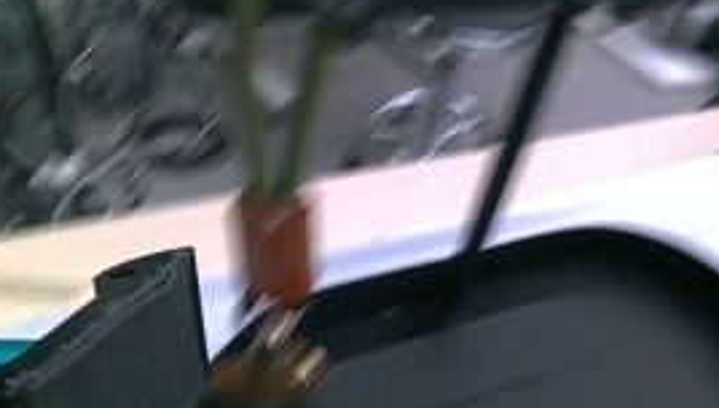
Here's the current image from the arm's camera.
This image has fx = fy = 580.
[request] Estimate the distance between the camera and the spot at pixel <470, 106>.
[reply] 5.7 ft.
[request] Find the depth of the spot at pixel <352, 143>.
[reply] 5.1 ft.
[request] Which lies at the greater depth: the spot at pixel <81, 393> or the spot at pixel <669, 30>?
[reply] The spot at pixel <669, 30>.
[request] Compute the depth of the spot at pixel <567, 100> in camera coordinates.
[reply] 6.5 ft.
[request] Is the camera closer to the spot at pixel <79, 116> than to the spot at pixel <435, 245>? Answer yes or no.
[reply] No.
